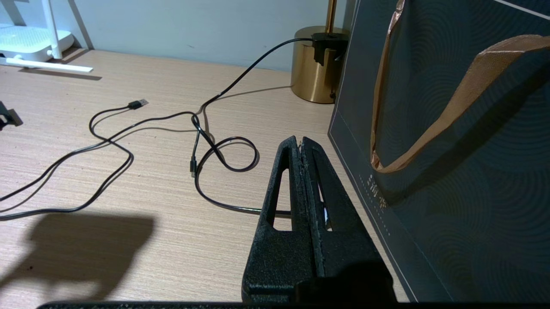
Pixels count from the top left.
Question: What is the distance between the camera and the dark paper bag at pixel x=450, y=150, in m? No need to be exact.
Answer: 0.20 m

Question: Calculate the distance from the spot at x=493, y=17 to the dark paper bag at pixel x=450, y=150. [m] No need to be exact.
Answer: 0.09 m

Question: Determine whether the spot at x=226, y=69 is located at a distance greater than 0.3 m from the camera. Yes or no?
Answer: Yes

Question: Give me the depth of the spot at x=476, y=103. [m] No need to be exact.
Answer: 0.18 m

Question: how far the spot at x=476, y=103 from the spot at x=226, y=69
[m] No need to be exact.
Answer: 0.50 m

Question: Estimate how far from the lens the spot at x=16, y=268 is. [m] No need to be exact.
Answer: 0.28 m

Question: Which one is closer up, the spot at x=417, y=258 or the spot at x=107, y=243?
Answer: The spot at x=417, y=258

